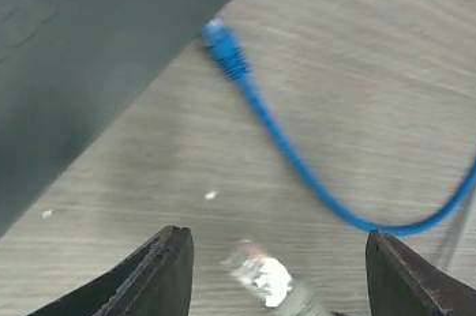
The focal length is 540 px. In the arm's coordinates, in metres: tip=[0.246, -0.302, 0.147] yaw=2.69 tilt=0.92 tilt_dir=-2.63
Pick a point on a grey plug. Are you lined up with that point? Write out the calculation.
Grey plug: pixel (262, 277)
Going straight down, the gripper lands at: (114, 184)
Error right in the picture ≈ 0.000 m
Error up in the picture ≈ -0.012 m
Picture right, in the arm's axes = (cos(yaw), sin(yaw)) = (cos(2.69), sin(2.69)) = (-0.900, 0.436)
Picture up, in the arm's axes = (-sin(yaw), cos(yaw)) = (-0.436, -0.900)
Move = error right × picture right + error up × picture up = 0.000 × (-0.900, 0.436) + (-0.012) × (-0.436, -0.900) = (0.005, 0.011) m
Target = tip + move = (0.246, -0.302) + (0.005, 0.011) = (0.251, -0.291) m
Length of the move = √(0.005² + 0.011²) = 0.012 m
Lined up (within 0.02 m)? 0.012 < 0.02, so yes
